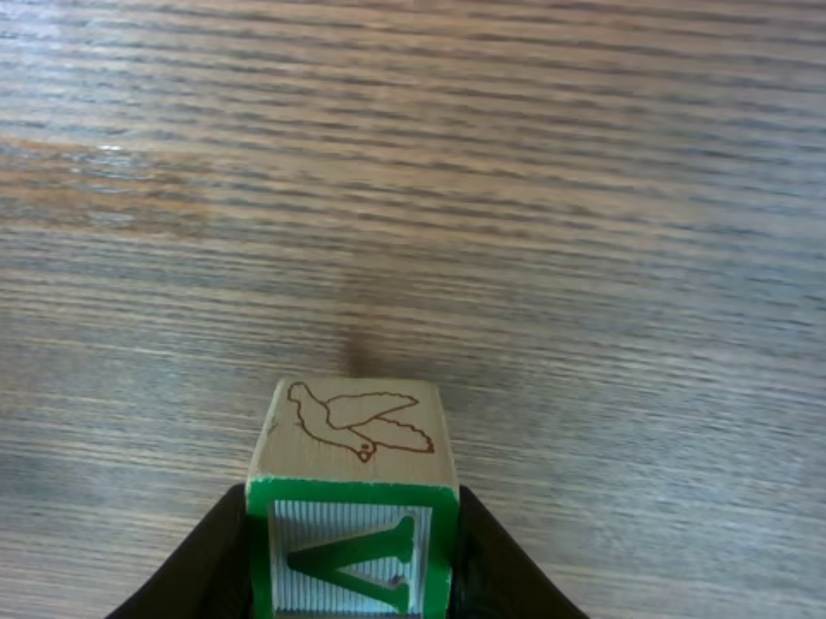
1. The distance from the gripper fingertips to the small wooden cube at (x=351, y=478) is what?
0.019 m
